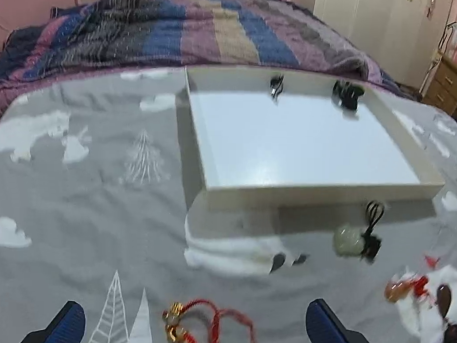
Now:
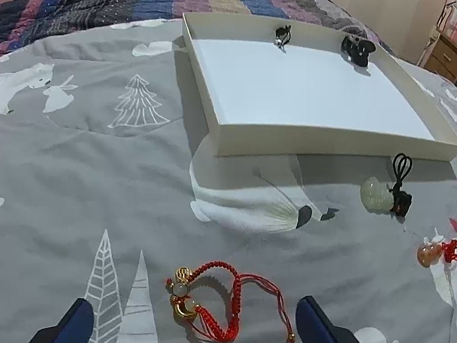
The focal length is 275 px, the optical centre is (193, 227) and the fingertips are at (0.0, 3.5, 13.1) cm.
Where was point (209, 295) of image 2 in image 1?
[195, 325]
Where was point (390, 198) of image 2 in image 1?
[361, 242]
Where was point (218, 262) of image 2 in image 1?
[203, 300]
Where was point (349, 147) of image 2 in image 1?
[326, 199]
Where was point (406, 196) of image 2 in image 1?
[376, 241]
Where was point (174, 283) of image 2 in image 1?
[169, 315]
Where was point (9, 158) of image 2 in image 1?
[33, 203]
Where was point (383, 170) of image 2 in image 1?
[358, 216]
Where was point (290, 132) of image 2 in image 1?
[272, 191]
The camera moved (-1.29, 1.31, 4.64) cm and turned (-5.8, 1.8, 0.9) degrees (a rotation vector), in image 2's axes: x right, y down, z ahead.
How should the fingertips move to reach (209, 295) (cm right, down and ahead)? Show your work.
Match in image 1: (195, 325)
Lens distortion: small
Without the rotation = (195, 325) rotated by (5.8, -1.8, -0.9) degrees = (188, 295)
Disparity in x = 188 - 209 = -21 px
Pixels from centre = 188 - 193 = -5 px
Depth = (focal length · move right - pixels from centre · move ahead) / disparity = (275 · (-1.29) - (-5) · 4.64) / (-21) = (-354.75 - (-23.2)) / (-21) = -331.55 / (-21) = 15.8 cm
Right of the camera = (x - centre x) · depth / focal length = (209 - 193) · 15.8 / 275 = 0.9 cm
Down from the camera = (y - centre y) · depth / focal length = (295 - 227) · 15.8 / 275 = 3.9 cm
From the fingertips = (right, down, depth) - fingertips = (0.9, 3.9, 15.8) - (0.0, 3.5, 13.1) = (0.9, 0.4, 2.7) cm
Is that point where the fingertips would close? no
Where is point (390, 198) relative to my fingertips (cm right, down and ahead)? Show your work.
Match in image 1: (361, 242)
Lens distortion: too large to triangulate
Estimated depth ≈ 18.7 cm
Right of the camera ≈ 16.7 cm
Down from the camera ≈ -2.4 cm
From the fingertips = (right, down, depth) - fingertips = (16.7, -2.4, 18.7) - (0.0, 3.5, 13.1) = (16.7, -5.9, 5.6) cm
Is that point where the fingertips would close? no
